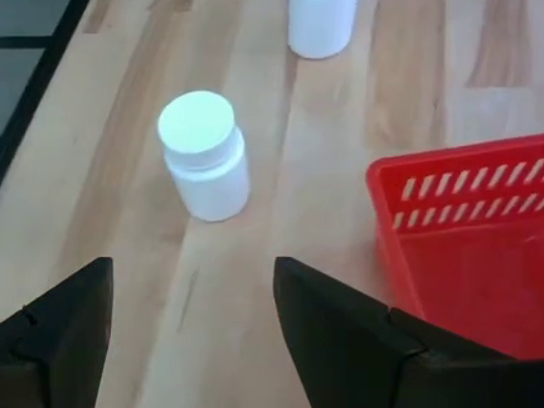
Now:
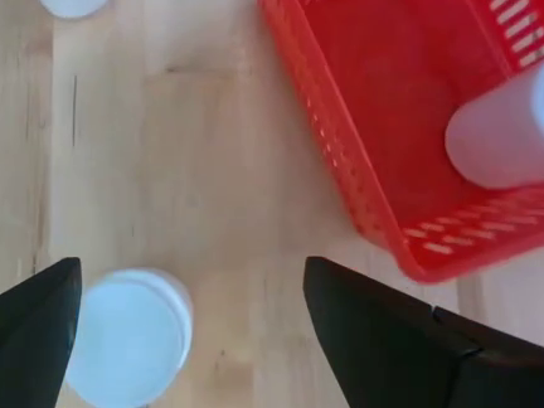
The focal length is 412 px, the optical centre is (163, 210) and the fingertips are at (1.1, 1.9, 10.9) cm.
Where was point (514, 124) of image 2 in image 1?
out of view
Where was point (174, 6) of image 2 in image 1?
[296, 229]
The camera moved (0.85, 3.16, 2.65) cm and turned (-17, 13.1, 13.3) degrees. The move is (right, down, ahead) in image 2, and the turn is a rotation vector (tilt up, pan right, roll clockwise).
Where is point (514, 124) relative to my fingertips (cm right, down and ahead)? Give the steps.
Same point in image 1: out of view, so can't triangulate
Estimated depth ≈ 13.6 cm
Right of the camera ≈ 11.8 cm
Down from the camera ≈ -2.9 cm
From the fingertips = (right, down, depth) - fingertips = (11.8, -2.9, 13.6) - (1.1, 1.9, 10.9) = (10.7, -4.8, 2.7) cm
If I closed now, would that point be between the fingertips? no
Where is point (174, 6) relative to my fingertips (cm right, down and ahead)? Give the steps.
Same point in image 1: (296, 229)
Lens distortion: small
Corrected for the turn = (296, 229) rotated by (17, -13.1, -13.3) degrees = (187, 87)
Shift in y = 87 - 6 = 81 px
Pixels from centre = 87 - 210 = -123 px
Depth = (focal length * move down - pixels from centre * move ahead) / shift = (412 * 3.16 - (-123) * 2.65) / 81 = (1301.92 - (-325.95)) / 81 = 1627.87 / 81 = 20.1 cm
Right of the camera = (x - centre x) * depth / focal length = (174 - 163) * 20.1 / 412 = 0.5 cm
Down from the camera = (y - centre y) * depth / focal length = (6 - 210) * 20.1 / 412 = -10.0 cm
From the fingertips = (right, down, depth) - fingertips = (0.5, -10.0, 20.1) - (1.1, 1.9, 10.9) = (-0.6, -11.9, 9.2) cm
If I closed now, would that point be between the fingertips? no
